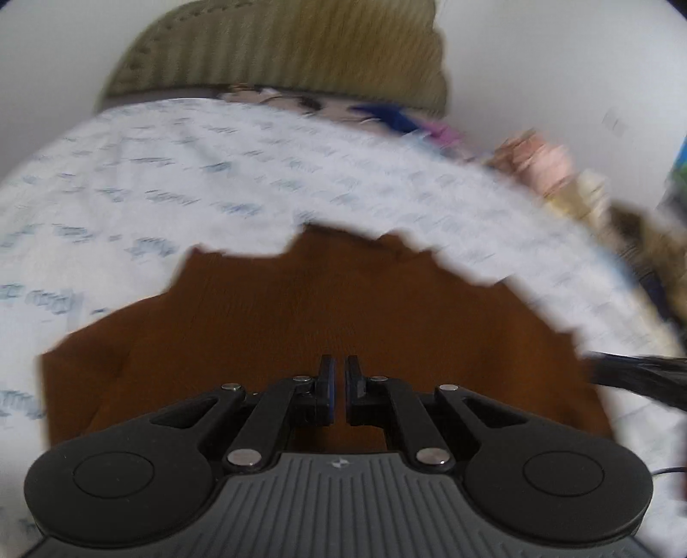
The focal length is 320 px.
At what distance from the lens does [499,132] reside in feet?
5.987

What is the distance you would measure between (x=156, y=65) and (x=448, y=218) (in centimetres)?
88.2

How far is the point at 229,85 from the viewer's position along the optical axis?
866 millimetres

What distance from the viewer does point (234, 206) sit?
269mm

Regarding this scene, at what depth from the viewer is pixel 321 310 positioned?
20.8cm

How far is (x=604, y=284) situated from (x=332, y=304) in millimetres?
582

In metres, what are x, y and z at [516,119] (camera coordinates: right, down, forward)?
(1.193, -1.117, 1.716)

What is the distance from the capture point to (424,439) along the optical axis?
0.065 metres

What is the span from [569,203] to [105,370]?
45.27 inches

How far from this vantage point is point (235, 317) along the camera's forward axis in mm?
184

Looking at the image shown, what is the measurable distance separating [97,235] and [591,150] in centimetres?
236.7

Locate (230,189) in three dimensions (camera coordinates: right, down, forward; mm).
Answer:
(-104, -92, 284)

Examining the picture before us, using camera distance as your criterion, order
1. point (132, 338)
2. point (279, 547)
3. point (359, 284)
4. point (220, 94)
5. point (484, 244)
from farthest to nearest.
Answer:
point (220, 94) > point (484, 244) > point (359, 284) > point (132, 338) > point (279, 547)

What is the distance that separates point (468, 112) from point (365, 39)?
3.820 ft

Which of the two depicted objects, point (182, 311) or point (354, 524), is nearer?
point (354, 524)

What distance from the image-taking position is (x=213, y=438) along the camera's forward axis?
0.069 metres

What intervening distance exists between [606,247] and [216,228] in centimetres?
104.2

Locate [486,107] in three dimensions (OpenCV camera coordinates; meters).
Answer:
(1.024, -1.240, 1.816)

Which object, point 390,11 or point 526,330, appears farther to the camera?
point 390,11

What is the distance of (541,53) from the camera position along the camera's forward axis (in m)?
1.411

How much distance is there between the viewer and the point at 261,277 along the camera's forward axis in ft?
0.712

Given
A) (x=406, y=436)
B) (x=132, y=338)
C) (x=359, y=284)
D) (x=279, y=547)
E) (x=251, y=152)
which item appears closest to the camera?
(x=279, y=547)
